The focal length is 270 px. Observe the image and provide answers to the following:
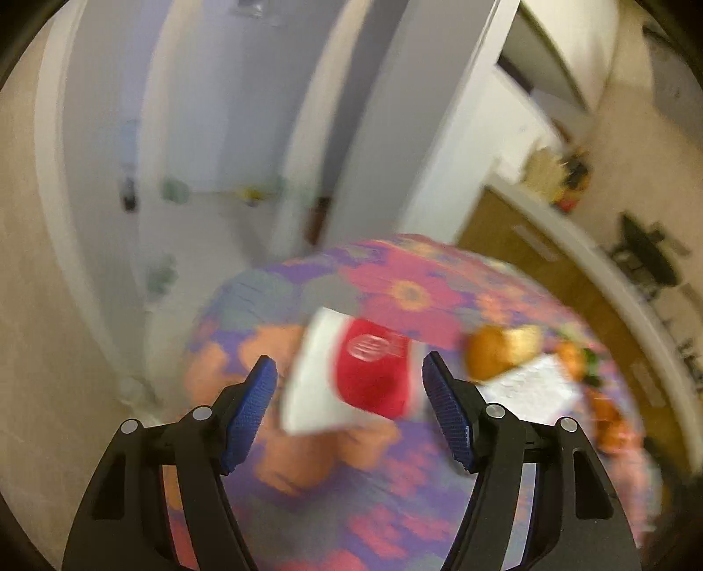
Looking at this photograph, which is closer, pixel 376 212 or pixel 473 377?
pixel 473 377

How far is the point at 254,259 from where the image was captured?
4.232 feet

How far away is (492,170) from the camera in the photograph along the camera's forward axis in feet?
2.044

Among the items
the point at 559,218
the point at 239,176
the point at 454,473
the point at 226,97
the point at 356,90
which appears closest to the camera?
the point at 454,473

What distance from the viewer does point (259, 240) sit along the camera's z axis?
1415 millimetres

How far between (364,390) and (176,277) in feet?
3.997

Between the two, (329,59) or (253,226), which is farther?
(253,226)

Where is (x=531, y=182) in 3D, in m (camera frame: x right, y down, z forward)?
(0.559, -0.336, 0.654)

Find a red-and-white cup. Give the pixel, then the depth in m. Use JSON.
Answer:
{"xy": [364, 374], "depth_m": 0.151}

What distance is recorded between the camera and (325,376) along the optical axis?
0.504 ft

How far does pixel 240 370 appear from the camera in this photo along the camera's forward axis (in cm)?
16.2

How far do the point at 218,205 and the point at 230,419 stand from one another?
5.961 feet

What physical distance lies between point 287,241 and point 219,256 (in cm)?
52.5

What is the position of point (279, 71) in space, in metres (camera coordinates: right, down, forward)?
(-0.450, -1.368, 1.230)

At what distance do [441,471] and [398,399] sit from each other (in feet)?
0.227

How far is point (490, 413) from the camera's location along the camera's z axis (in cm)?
6.9

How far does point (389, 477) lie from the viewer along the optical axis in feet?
0.442

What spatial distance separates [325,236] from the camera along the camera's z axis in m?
0.981
